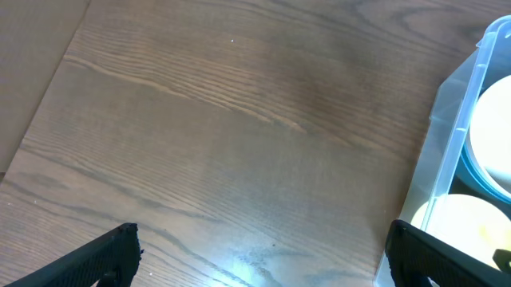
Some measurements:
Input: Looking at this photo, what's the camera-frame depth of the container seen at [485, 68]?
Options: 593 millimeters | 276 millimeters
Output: 276 millimeters
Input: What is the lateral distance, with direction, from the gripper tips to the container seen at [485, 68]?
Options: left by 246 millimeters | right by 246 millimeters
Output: right by 246 millimeters
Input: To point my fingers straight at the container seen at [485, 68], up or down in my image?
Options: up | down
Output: up
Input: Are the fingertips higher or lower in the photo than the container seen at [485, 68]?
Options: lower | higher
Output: lower
